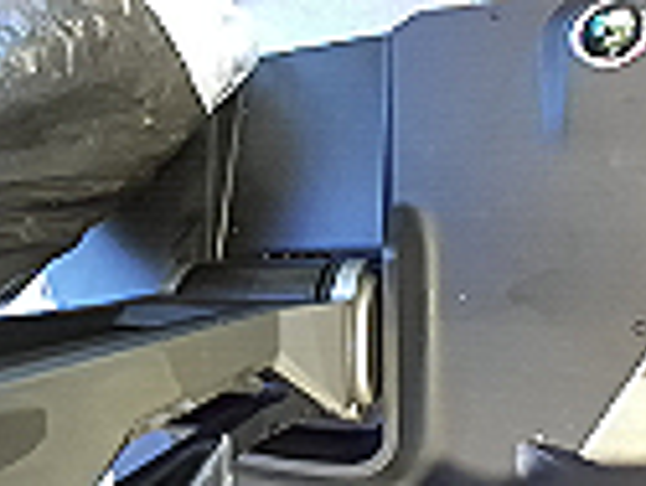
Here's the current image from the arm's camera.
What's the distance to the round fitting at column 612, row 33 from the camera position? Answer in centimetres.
37.1cm
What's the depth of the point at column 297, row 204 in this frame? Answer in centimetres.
48.3cm
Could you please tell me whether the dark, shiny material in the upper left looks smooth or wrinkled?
Wrinkled
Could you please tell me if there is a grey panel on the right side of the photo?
Yes, there is.
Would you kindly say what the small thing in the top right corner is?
It looks like a round, shiny fitting with a pale rim, set on a grey surface.
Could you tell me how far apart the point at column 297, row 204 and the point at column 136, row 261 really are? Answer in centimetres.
18.9cm
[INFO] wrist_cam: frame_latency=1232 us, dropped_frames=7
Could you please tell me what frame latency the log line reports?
1232 us
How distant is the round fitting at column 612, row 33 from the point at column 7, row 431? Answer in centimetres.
45.1cm
